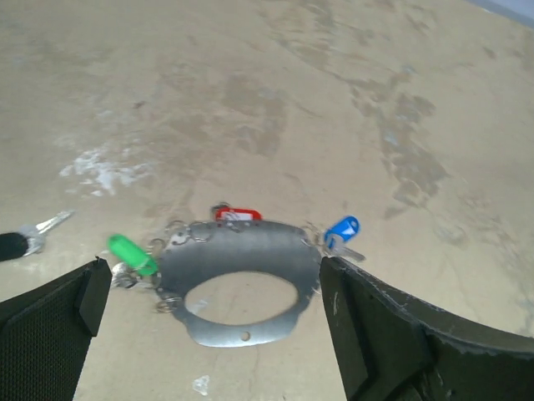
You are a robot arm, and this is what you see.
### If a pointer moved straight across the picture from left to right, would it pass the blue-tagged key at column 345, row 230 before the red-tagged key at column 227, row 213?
no

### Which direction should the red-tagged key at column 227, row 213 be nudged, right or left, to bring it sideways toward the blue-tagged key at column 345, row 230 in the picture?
right

